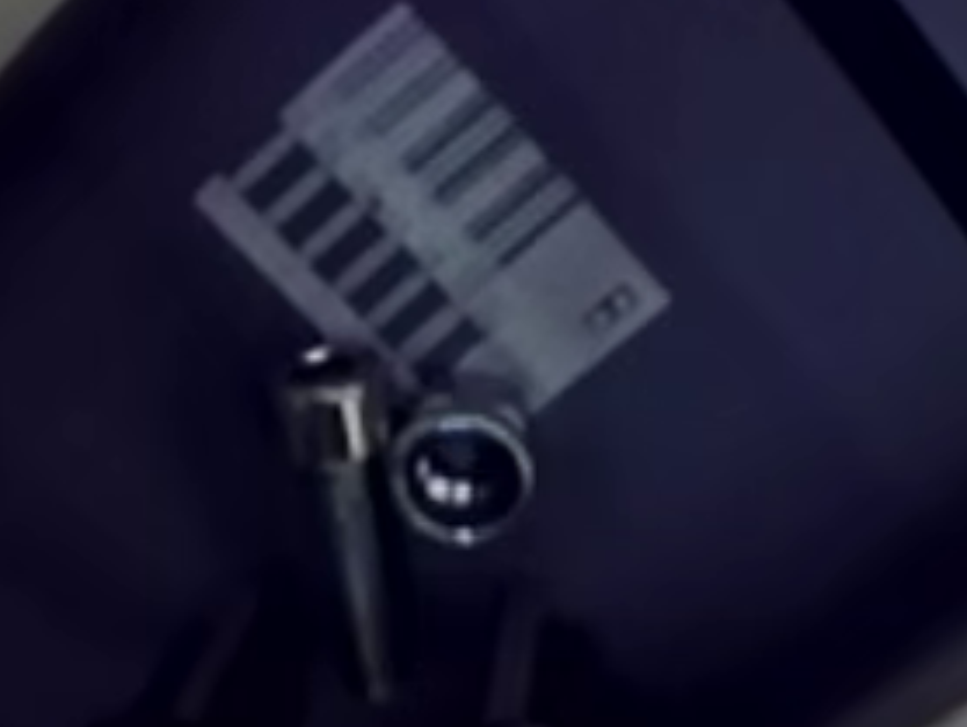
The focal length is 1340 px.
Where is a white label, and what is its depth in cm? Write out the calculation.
Pixel: (408, 217)
Edge pixels: (295, 99), (568, 386)
Apparent span = √((568 − 295)² + (386 − 99)²) = 396 px
Real span ≈ 5.0 cm
Depth = focal length × real span / apparent span = 1340 × 5.0 / 396 = 16.9 cm
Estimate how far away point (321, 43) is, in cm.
14.7
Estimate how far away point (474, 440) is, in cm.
16.4
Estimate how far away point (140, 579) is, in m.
0.179
